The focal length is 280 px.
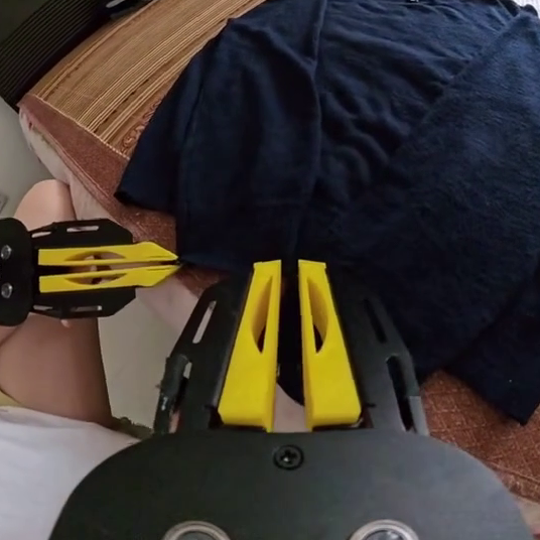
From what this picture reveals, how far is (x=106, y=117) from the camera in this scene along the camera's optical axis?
52.4 cm

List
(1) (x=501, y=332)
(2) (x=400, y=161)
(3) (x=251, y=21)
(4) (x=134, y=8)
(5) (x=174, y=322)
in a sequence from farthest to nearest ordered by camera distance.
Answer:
(4) (x=134, y=8) > (3) (x=251, y=21) > (5) (x=174, y=322) > (2) (x=400, y=161) > (1) (x=501, y=332)

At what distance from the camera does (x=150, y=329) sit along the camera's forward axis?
1293 mm

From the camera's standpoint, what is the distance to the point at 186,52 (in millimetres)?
535

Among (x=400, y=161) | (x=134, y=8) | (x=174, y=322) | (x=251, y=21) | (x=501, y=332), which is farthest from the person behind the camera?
(x=134, y=8)

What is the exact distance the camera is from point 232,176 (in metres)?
0.35

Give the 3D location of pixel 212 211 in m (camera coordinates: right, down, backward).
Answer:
(-0.074, -0.073, -0.348)

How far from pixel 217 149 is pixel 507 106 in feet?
1.40

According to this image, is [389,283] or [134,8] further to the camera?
[134,8]

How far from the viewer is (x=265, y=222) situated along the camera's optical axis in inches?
12.71

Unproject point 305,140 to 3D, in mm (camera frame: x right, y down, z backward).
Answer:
(46, -169, -343)

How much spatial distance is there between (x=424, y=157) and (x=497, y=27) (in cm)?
44.2

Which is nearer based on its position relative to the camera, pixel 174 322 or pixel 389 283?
pixel 389 283

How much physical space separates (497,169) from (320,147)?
0.721ft

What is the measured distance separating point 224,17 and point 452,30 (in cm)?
57.8

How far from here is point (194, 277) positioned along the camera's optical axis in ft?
1.11

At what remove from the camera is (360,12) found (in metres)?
0.42

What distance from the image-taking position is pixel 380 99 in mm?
335

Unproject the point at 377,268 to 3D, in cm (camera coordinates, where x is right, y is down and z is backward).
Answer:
(10.2, 0.0, -26.0)

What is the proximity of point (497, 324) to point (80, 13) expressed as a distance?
2.10m

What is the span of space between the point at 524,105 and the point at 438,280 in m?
0.31

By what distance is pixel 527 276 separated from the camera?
0.20 m

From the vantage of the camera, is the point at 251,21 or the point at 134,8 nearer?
the point at 251,21
